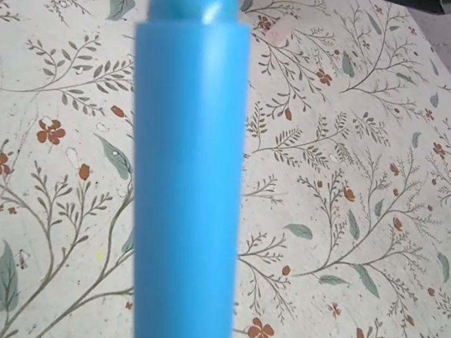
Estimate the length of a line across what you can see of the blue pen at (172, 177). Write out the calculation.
Actual size ~ 1.4 cm
Edges: (135, 177), (241, 179)
Size in the image = sqrt((241 - 135)**2 + (179 - 177)**2) = 106 px
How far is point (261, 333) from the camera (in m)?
0.27
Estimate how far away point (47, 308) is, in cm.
21.6
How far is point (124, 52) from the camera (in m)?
0.31
